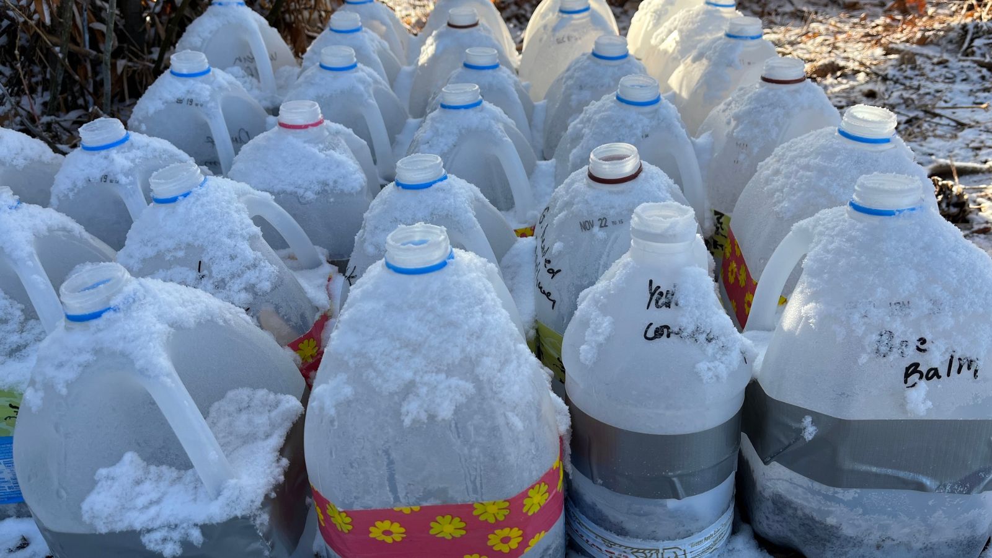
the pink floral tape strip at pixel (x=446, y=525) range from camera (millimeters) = 669
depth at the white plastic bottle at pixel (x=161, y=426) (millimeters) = 691
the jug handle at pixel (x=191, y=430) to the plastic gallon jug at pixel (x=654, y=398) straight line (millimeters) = 277
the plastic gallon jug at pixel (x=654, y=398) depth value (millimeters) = 675
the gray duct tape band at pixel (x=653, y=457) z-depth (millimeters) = 697
